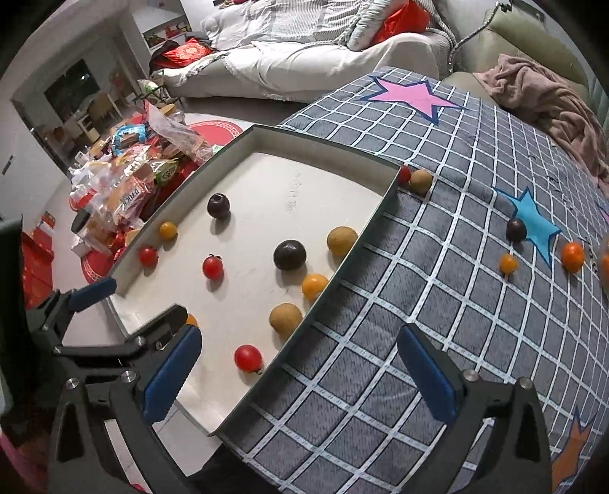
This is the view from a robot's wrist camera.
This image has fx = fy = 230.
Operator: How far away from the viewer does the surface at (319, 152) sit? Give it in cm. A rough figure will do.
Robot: Looks like 26 cm.
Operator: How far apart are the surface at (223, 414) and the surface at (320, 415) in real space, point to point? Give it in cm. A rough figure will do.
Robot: Around 8 cm, point to point.
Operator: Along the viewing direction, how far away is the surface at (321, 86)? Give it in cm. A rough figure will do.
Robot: Close to 92 cm.
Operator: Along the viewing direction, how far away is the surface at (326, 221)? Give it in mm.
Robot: Around 226 mm.
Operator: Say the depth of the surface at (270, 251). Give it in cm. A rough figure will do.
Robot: Maybe 22 cm.
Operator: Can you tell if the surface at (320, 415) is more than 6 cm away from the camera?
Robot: yes
